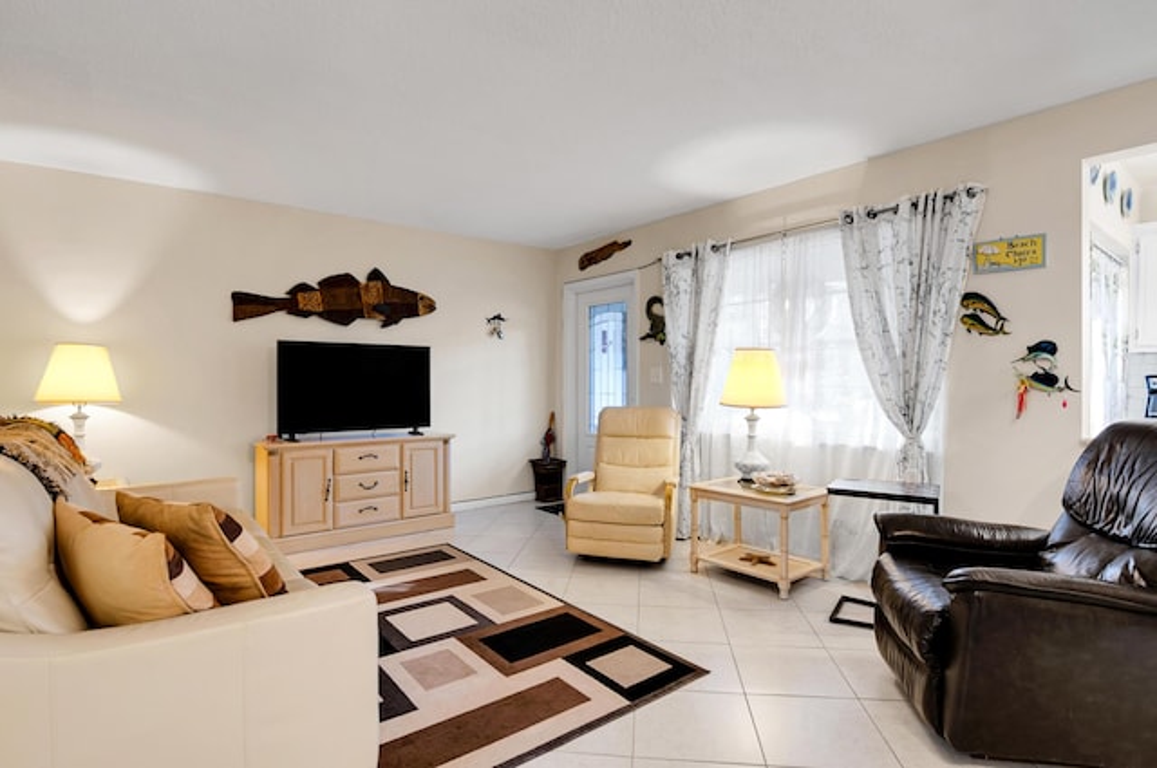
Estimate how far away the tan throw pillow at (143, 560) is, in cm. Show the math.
Edges: (55, 550), (216, 605)
Real size ≈ 37.5 cm
Apparent size = √((216 − 55)² + (605 − 550)²) = 170 px
Focal length ≈ 600 px
Distance from the camera = focal length × real size / apparent size = 600 × 37.5 / 170 = 132.4 cm
